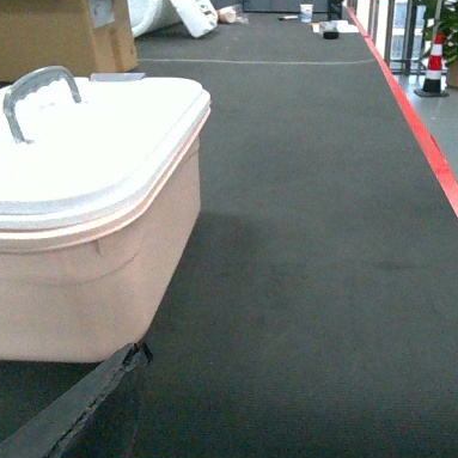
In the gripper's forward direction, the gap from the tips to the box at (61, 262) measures 18.2 centimeters.
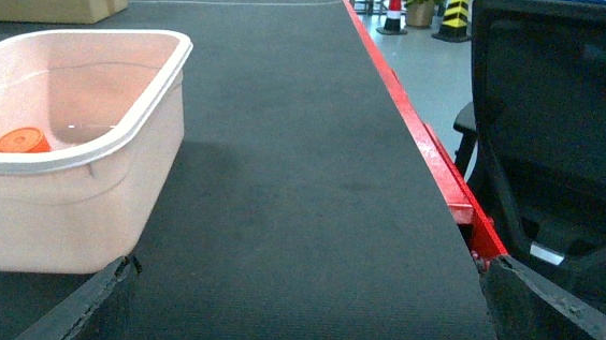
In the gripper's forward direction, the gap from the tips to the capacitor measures 30.6 centimeters.
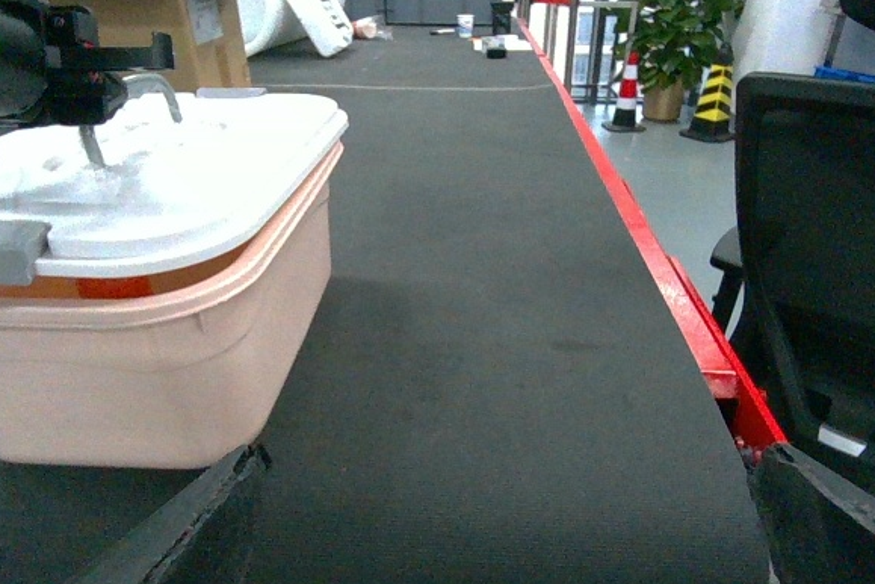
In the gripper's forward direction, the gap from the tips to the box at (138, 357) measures 18.2 centimeters.
